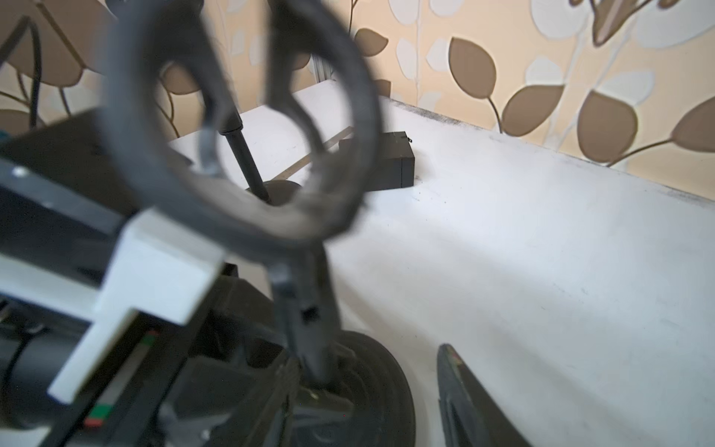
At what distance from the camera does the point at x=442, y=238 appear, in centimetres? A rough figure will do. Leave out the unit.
29
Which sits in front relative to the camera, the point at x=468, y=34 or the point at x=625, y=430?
point at x=625, y=430
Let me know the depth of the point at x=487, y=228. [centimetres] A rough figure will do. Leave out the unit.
30
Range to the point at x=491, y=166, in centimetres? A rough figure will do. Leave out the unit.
38
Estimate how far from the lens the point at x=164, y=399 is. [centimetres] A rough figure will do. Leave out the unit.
10
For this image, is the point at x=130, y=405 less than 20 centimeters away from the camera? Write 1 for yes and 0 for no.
1
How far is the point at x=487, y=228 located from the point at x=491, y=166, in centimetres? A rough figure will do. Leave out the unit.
13
